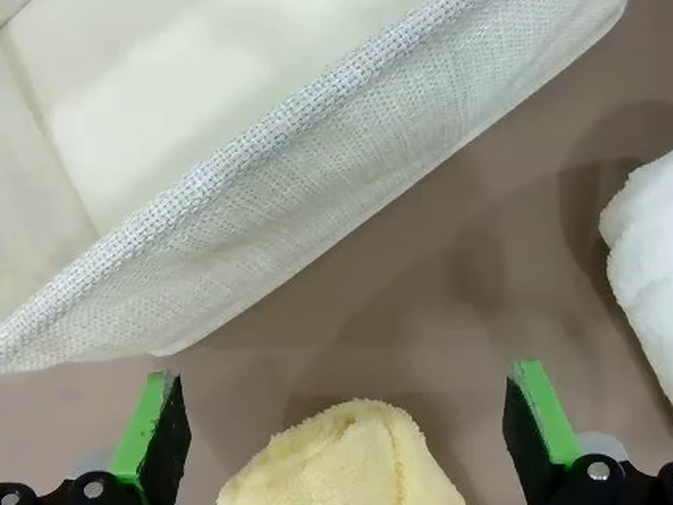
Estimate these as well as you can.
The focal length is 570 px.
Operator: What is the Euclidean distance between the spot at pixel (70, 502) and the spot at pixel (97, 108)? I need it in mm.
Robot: My estimate is 213 mm.
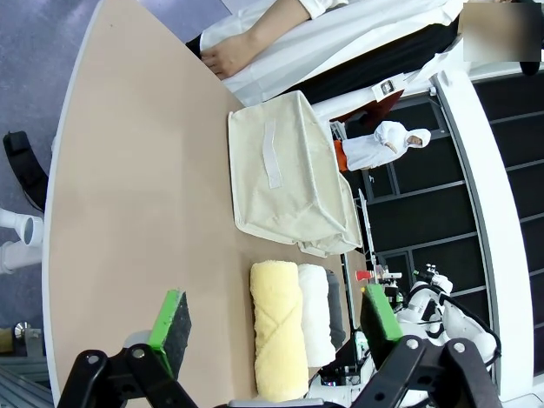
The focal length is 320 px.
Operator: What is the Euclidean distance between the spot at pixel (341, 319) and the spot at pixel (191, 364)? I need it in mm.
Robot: My estimate is 508 mm.
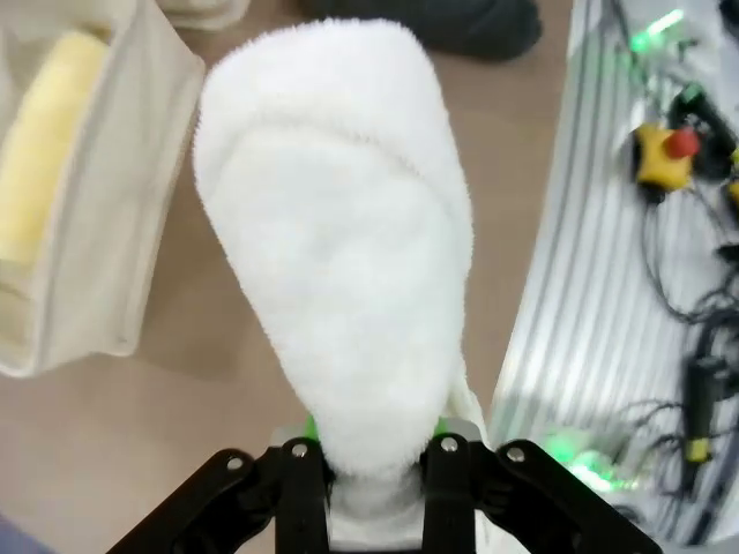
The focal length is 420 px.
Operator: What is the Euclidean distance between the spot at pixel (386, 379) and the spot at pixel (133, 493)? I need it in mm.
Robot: My estimate is 394 mm.
